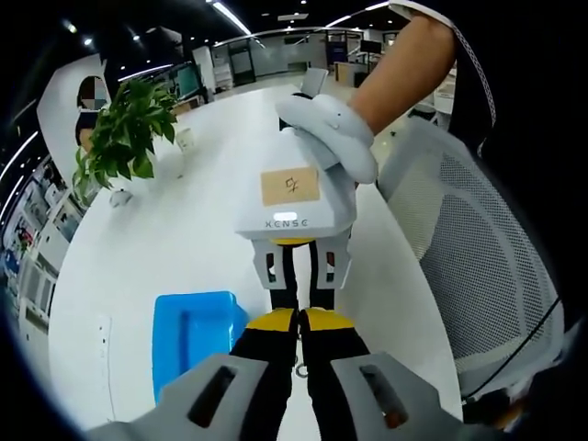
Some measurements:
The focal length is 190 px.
The z-distance from the camera to the tan sticker located at [289, 186] is 8 cm.
